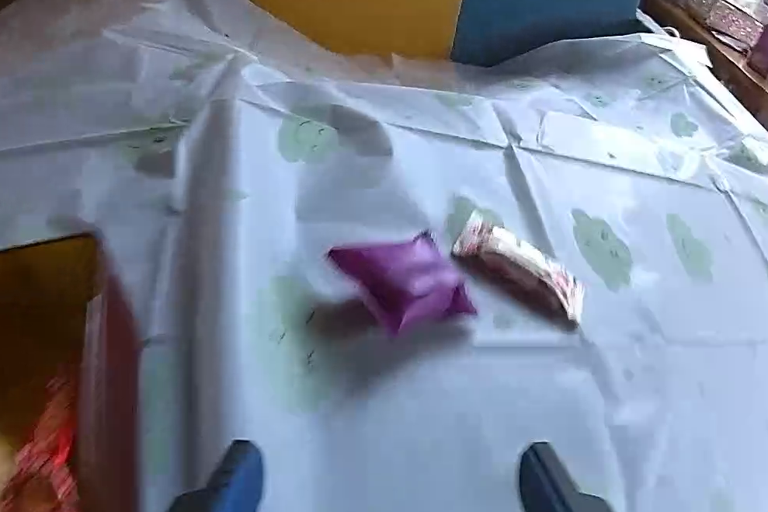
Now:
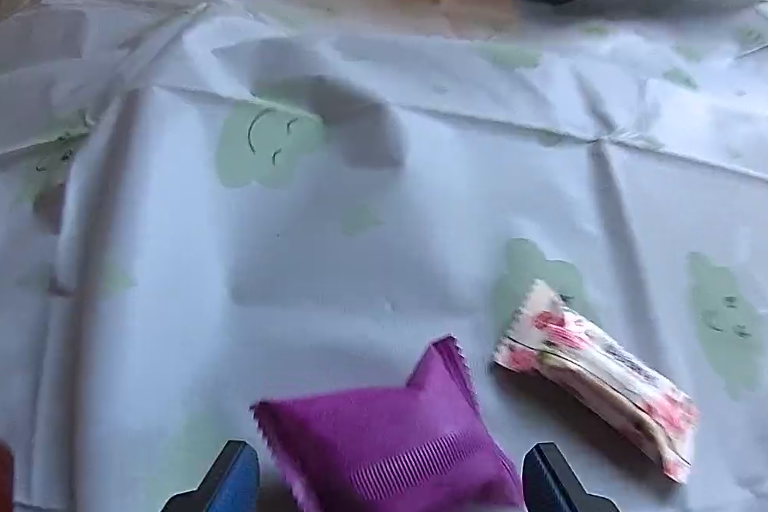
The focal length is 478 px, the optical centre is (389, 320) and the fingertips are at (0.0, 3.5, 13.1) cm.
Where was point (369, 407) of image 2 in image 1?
[393, 247]
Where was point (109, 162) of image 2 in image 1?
[210, 139]
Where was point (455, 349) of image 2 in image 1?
[431, 239]
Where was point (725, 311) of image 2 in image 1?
[600, 241]
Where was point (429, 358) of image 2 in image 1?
[419, 239]
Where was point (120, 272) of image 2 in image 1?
[236, 190]
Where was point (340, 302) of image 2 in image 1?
[361, 221]
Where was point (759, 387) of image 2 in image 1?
[630, 284]
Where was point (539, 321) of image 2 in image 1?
[476, 231]
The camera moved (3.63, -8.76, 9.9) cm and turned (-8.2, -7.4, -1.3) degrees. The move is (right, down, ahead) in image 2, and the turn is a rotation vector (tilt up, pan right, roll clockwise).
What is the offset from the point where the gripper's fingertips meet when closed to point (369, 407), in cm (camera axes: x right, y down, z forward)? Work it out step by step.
In image 1: (393, 247)
Lens distortion: small
With the camera's turn undone = (393, 247) rotated by (8.2, 7.4, 1.3) degrees = (459, 175)
Parallax in y = 175 − 407 = -232 px
Pixels from centre = 175 − 320 = -145 px
Depth = (focal length × move down − pixels from centre × move ahead) ÷ parallax = (478 × (-8.76) − (-145) × 9.9) ÷ (-232) = (-4187.28 − (-1435.5)) ÷ (-232) = -2751.78 ÷ (-232) = 11.9 cm
Right of the camera = (x − centre x) × depth ÷ focal length = (369 − 389) × 11.9 ÷ 478 = -0.5 cm
Down from the camera = (y − centre y) × depth ÷ focal length = (407 − 320) × 11.9 ÷ 478 = 2.2 cm
Offset = (right, down, depth) − fingertips = (-0.5, 2.2, 11.9) − (0.0, 3.5, 13.1) = (-0.5, -1.3, -1.2) cm
Between the fingers? maybe
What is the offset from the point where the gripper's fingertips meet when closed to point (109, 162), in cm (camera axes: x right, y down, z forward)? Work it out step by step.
In image 1: (210, 139)
Lens distortion: too large to triangulate
Estimated depth ≈ 15.5 cm
Right of the camera ≈ -10.8 cm
Down from the camera ≈ -6.1 cm
Offset = (right, down, depth) − fingertips = (-10.8, -6.1, 15.5) − (0.0, 3.5, 13.1) = (-10.8, -9.6, 2.4) cm
Between the fingers? no
